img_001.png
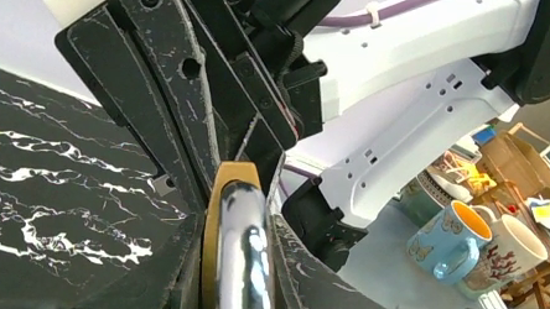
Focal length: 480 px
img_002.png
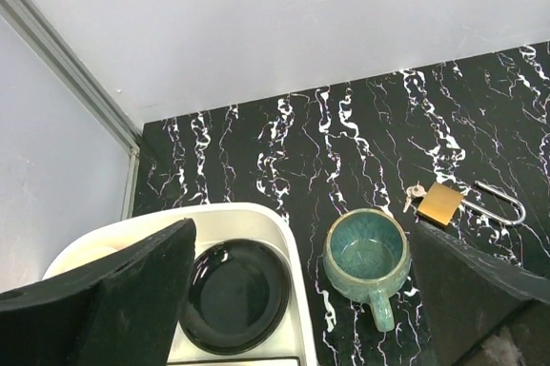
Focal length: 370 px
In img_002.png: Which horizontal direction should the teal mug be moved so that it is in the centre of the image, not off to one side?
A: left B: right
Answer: A: left
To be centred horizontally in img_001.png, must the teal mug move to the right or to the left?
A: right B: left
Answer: B: left
